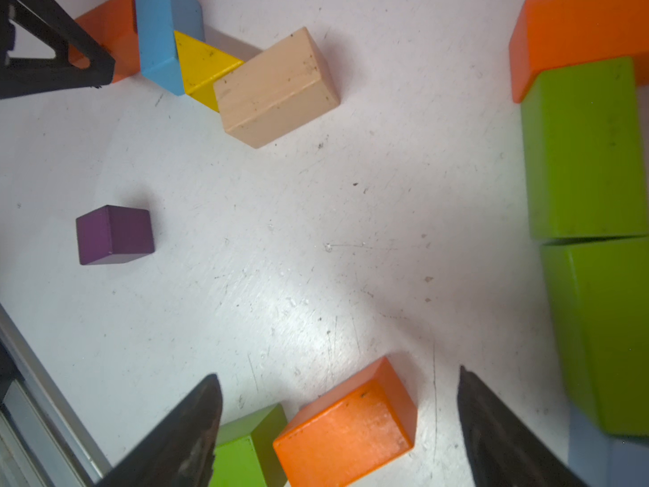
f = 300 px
In this wrist-cam shot, is the orange brick at (618, 17) on the left or the right side of the fingers? Answer in JSON.
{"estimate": "right"}
What direction, left or right, puts the gripper in line with the green block at (243, 447)? Answer in JSON.
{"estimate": "left"}
How far away from the viewer does the orange brick at (618, 17) sit? In meters, please. Answer in JSON.
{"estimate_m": 0.113}
What advance is still needed to bring the fingertips level with the green block at (243, 447)? In meters, please. Answer in JSON.
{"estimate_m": 0.021}
